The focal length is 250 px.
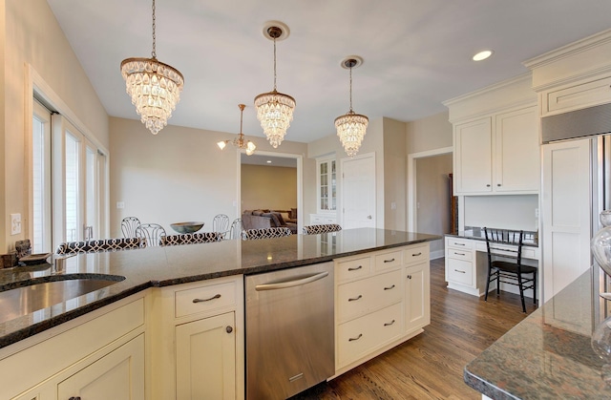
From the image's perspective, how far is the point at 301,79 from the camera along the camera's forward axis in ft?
9.87

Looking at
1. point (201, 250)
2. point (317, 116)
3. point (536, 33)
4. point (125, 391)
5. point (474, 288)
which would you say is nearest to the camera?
point (125, 391)

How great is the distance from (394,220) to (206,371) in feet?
12.8

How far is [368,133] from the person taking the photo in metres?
4.67

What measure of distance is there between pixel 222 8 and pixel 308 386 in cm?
273

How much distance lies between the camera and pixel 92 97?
321 cm

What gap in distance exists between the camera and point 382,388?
1.73m

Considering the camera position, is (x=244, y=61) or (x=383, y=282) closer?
(x=383, y=282)

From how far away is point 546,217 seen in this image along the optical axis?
258 centimetres

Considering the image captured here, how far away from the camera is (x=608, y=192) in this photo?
218cm

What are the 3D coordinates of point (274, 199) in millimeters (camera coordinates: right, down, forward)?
(-1310, -40, 10617)

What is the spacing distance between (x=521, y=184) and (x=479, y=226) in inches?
36.8

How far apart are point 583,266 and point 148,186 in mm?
6037

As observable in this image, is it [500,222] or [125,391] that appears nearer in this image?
[125,391]

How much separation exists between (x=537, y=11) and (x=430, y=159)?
3525 millimetres

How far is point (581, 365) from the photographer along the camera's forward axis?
544 millimetres

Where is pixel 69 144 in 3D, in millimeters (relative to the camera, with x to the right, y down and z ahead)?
(-2422, -567, 2576)

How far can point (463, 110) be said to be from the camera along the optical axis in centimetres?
355

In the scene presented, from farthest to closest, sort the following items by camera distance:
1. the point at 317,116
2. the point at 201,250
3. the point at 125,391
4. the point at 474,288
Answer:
1. the point at 317,116
2. the point at 474,288
3. the point at 201,250
4. the point at 125,391

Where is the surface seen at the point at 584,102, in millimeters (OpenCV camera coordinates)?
(2630, -917, 2367)

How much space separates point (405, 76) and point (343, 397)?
3182 mm

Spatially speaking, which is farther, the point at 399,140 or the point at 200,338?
the point at 399,140

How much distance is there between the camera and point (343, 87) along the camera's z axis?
10.6 ft
